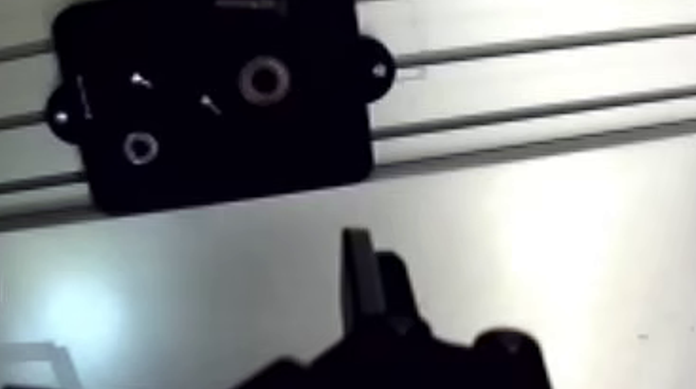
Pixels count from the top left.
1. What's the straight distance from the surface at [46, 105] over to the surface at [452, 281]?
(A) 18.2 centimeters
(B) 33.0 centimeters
B
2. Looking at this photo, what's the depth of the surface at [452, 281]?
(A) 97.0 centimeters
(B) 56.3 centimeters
B
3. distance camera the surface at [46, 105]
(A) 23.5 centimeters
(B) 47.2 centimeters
B
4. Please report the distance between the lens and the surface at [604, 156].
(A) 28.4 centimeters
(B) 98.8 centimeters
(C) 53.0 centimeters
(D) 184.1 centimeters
C
